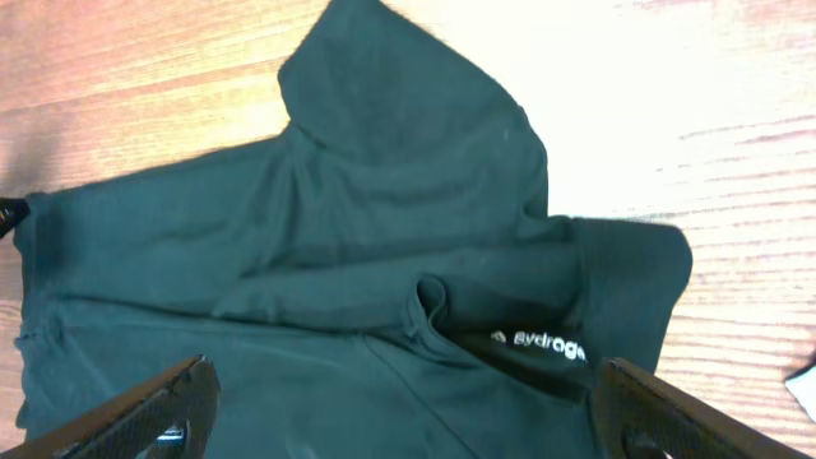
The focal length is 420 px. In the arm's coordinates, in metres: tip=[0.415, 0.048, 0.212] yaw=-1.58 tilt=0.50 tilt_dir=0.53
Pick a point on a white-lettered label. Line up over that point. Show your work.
White-lettered label: pixel (542, 344)
Going straight down, the gripper lands at: (485, 275)
Offset right in the picture ≈ 0.039 m
Offset up in the picture ≈ -0.039 m
Picture right, in the arm's axes = (cos(yaw), sin(yaw)) = (cos(-1.58), sin(-1.58)) = (-0.009, -1.000)
Picture up, in the arm's axes = (-sin(yaw), cos(yaw)) = (1.000, -0.009)
Move = offset right * picture right + offset up * picture up = 0.039 * (-0.009, -1.000) + (-0.039) * (1.000, -0.009) = (-0.039, -0.039) m
Goal = tip + move = (0.415, 0.048) + (-0.039, -0.039) = (0.376, 0.009) m
Distance to move = sqrt((-0.039)^2 + (-0.039)^2) = 0.055 m
Lined up before moving (within 0.02 m)? 0.055 >= 0.02, so no
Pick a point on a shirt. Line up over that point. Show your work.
Shirt: pixel (357, 255)
Going straight down, the gripper lands at: (485, 275)
Offset right in the picture ≈ -0.102 m
Offset up in the picture ≈ 0.011 m
Picture right, in the arm's axes = (cos(yaw), sin(yaw)) = (cos(-1.58), sin(-1.58)) = (-0.009, -1.000)
Picture up, in the arm's axes = (-sin(yaw), cos(yaw)) = (1.000, -0.009)
Move = offset right * picture right + offset up * picture up = -0.102 * (-0.009, -1.000) + 0.011 * (1.000, -0.009) = (0.012, 0.102) m
Goal = tip + move = (0.415, 0.048) + (0.012, 0.102) = (0.427, 0.150) m
Distance to move = sqrt(0.012^2 + 0.102^2) = 0.103 m
Lined up before moving (within 0.02 m)? 0.103 >= 0.02, so no
